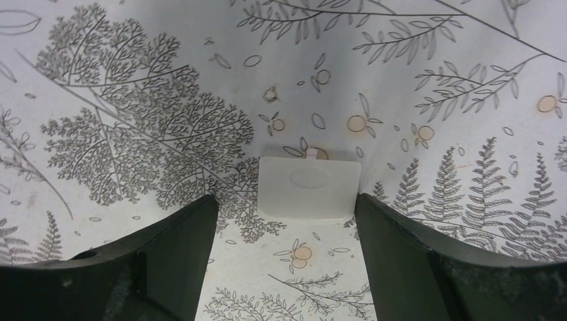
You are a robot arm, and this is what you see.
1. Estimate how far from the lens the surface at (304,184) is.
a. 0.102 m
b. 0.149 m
b
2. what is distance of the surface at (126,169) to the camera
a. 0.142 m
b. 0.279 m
a
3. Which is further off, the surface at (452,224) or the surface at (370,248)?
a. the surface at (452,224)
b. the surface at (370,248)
a
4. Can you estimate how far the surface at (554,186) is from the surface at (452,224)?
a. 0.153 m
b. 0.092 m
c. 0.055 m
c
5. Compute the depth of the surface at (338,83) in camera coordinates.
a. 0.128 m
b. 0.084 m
a
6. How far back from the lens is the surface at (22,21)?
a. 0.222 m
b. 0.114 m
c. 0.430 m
b
